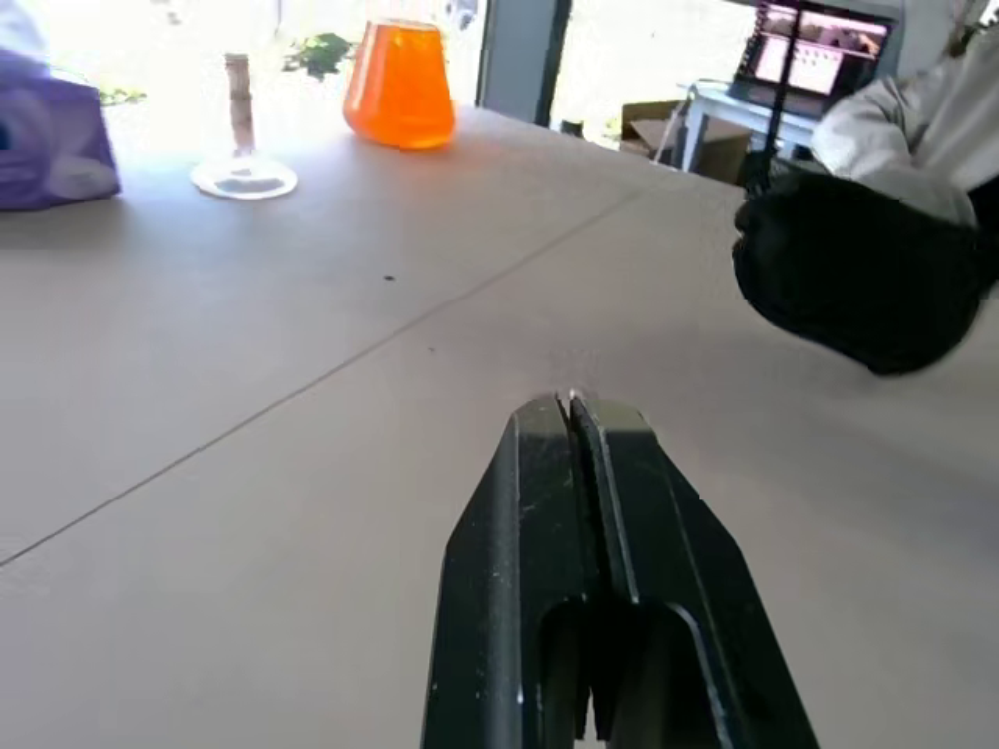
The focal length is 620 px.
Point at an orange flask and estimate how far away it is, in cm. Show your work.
Location: (397, 105)
Edge pixels: (350, 84), (447, 84)
Size in the image = 447 − 350 = 97 px
True size ≈ 8.4 cm
Distance from the camera = focal length × true size / size in the image = 620 × 8.4 / 97 = 53.7 cm
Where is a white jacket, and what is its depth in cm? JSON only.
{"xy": [917, 139], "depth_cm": 96.3}
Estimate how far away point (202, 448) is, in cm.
21.8
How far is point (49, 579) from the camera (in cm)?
16.7
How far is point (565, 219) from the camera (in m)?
0.465
